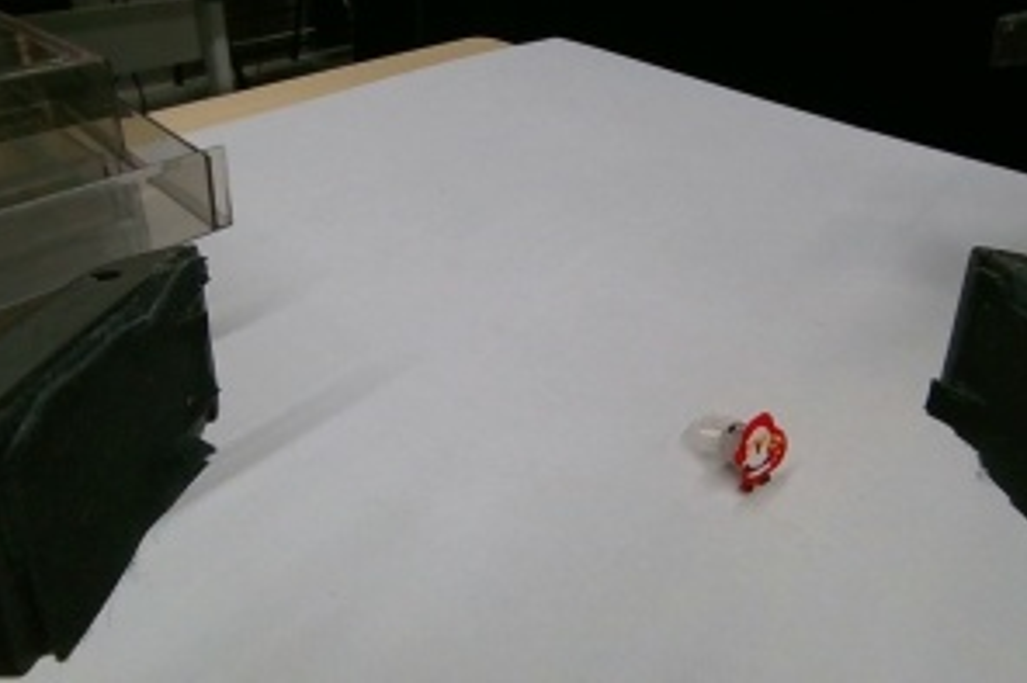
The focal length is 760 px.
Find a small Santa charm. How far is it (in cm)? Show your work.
Position in the image: (754, 442)
Endpoints: (728, 463), (781, 437)
Size in pixels = sqrt((781 - 728)**2 + (463 - 437)**2) = 59 px
Real size ~ 2.2 cm
Distance = focal length * real size / size in pixels = 760 * 2.2 / 59 = 28.3 cm
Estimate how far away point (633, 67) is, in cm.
68.0
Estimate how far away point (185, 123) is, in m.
0.530
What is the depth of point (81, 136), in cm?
27.8
